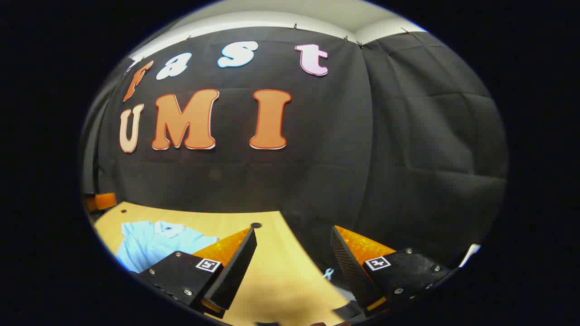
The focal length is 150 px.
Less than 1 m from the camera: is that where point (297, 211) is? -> yes
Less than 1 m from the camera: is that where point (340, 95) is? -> yes
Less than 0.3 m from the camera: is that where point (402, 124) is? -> no
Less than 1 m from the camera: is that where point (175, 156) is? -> yes
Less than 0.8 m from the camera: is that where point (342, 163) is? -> yes
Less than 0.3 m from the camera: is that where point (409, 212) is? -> no
